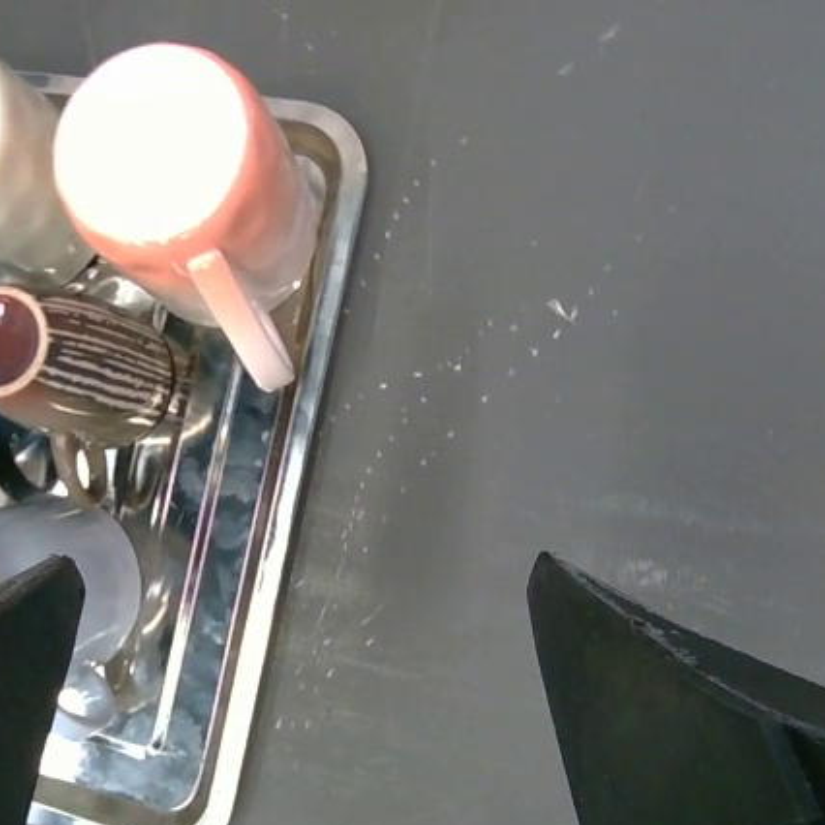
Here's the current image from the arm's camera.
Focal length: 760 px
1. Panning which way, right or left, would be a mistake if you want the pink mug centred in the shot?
right
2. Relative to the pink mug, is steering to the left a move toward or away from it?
toward
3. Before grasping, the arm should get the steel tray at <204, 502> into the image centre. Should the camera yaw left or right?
left
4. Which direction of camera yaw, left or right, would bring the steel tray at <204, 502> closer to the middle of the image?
left
